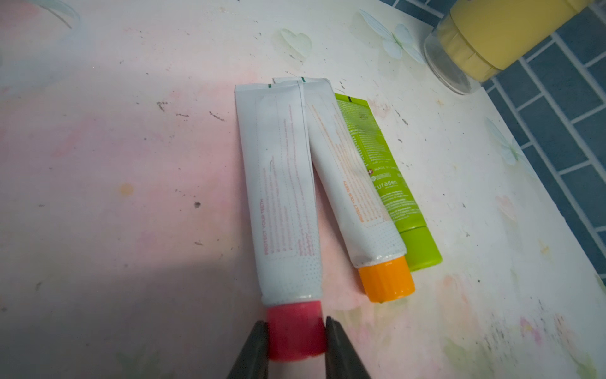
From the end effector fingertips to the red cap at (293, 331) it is 1.1 centimetres.
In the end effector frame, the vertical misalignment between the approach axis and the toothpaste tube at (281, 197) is 3.8 centimetres up.
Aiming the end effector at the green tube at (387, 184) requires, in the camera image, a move up.
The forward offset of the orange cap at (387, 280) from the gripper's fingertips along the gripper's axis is 2.2 centimetres.
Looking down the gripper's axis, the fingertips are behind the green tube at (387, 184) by 7.6 centimetres.
